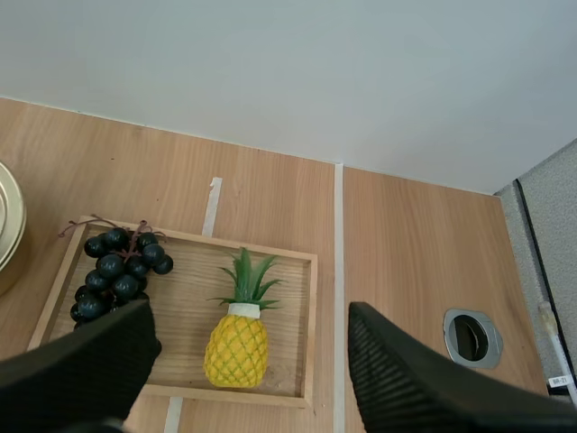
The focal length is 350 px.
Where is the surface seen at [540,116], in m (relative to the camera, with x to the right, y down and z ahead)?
(0.288, -0.119, 0.399)

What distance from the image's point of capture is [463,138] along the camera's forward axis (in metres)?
0.439

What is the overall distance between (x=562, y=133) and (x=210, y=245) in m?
0.442

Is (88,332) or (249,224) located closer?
(88,332)

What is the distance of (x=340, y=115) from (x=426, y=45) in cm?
12.0

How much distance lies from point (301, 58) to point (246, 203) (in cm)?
18.2

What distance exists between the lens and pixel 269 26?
321 millimetres

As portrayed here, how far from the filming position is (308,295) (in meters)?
0.388

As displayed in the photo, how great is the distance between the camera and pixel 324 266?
43.0 centimetres

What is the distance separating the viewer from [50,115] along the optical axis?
1.419 feet

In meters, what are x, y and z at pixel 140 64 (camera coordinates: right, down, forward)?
(-0.161, -0.167, 0.371)

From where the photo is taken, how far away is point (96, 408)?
82mm

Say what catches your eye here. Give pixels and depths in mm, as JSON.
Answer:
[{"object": "tray", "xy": [306, 271], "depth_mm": 410}, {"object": "grapes", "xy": [118, 271], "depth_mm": 307}]

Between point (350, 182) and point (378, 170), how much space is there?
5.1cm

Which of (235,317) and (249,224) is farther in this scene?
(249,224)

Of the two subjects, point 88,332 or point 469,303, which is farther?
point 469,303

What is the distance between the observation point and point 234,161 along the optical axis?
0.466 m

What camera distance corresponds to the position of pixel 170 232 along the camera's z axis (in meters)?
0.379
